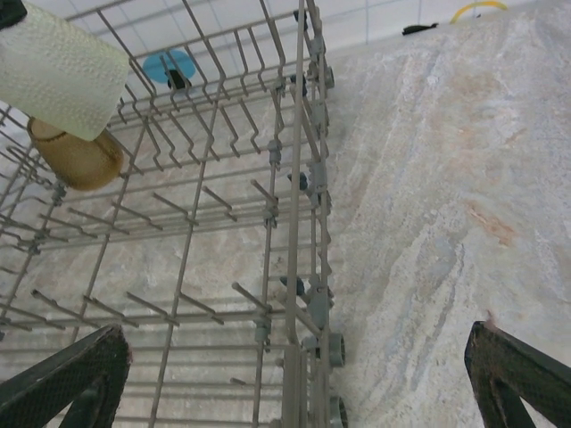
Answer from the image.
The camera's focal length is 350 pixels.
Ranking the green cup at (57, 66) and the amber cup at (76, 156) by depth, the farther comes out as the amber cup.
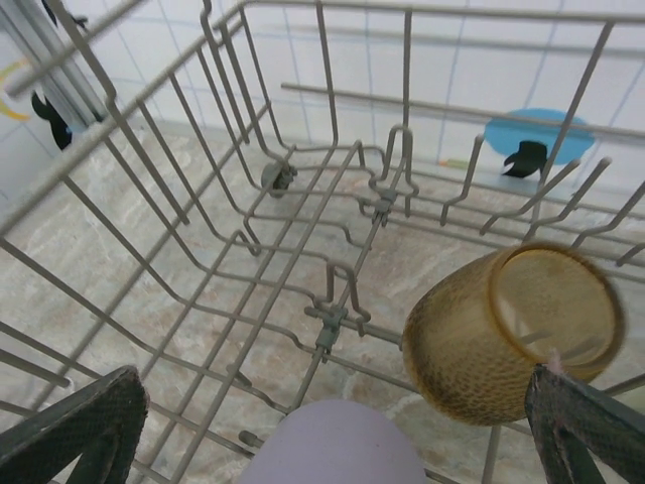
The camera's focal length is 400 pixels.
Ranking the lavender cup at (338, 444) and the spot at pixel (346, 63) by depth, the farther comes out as the spot at pixel (346, 63).
